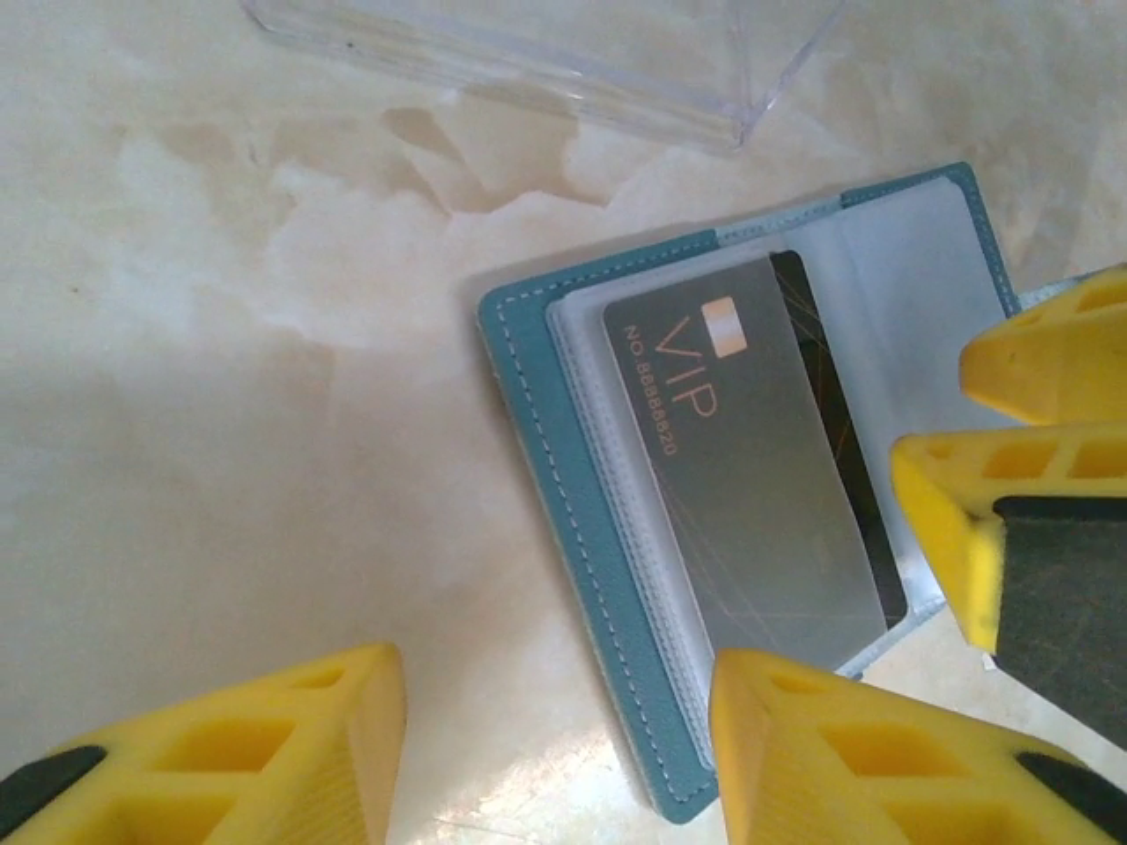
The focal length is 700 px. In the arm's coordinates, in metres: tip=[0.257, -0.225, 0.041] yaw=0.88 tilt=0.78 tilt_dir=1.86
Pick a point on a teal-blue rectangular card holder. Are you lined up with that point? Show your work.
Teal-blue rectangular card holder: at (529, 405)
Going straight down, the gripper lands at: (475, 651)
Offset right in the image: about 0.005 m
Offset up in the image: about 0.042 m
Image right, in the arm's axes = (cos(yaw), sin(yaw)) = (cos(0.88), sin(0.88)) = (0.637, 0.771)
Image up, in the arm's axes = (-sin(yaw), cos(yaw)) = (-0.771, 0.637)
Move = offset right * image right + offset up * image up = 0.005 * (0.637, 0.771) + 0.042 * (-0.771, 0.637) = (-0.029, 0.031) m
Goal = tip + move = (0.257, -0.225) + (-0.029, 0.031) = (0.228, -0.194) m
Length of the move = sqrt((-0.029)^2 + 0.031^2) = 0.042 m
Lined up (within 0.02 m)? 0.042 >= 0.02, so no
